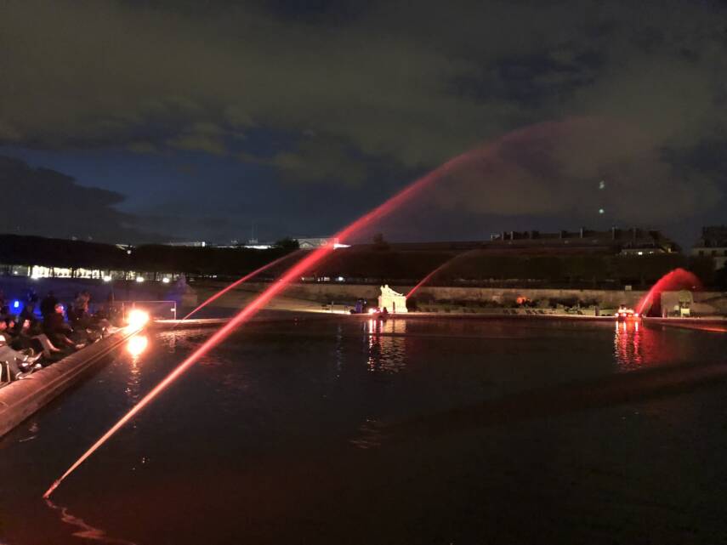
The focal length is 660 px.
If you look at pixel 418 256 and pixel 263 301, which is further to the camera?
pixel 418 256

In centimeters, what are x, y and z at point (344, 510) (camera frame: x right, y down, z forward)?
(-16, 200, 552)

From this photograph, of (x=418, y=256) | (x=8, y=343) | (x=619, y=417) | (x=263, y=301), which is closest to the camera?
(x=619, y=417)

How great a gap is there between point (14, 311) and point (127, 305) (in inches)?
145

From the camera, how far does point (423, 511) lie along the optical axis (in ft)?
18.2

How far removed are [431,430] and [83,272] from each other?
66786mm

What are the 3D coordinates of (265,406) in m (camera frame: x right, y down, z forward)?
(-1.42, 1.95, 9.51)

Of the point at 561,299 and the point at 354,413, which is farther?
the point at 561,299

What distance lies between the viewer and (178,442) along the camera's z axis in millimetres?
7492

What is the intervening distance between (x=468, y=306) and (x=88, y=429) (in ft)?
110

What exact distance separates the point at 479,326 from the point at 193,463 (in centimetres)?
2121

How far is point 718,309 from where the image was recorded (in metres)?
36.2

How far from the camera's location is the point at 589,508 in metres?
5.68

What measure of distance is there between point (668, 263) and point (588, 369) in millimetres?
44486

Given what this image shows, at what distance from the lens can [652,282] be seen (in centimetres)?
5091

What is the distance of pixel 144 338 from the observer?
63.3ft

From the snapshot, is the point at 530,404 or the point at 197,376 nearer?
the point at 530,404

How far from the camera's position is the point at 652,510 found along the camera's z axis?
5.63 meters

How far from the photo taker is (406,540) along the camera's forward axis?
4.96m

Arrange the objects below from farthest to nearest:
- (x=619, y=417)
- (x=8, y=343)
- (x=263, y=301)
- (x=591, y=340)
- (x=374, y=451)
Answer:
(x=263, y=301)
(x=591, y=340)
(x=8, y=343)
(x=619, y=417)
(x=374, y=451)

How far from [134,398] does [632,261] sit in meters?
52.7

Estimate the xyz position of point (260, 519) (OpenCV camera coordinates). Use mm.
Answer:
(-830, 1989, 5293)

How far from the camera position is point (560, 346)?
19.1m
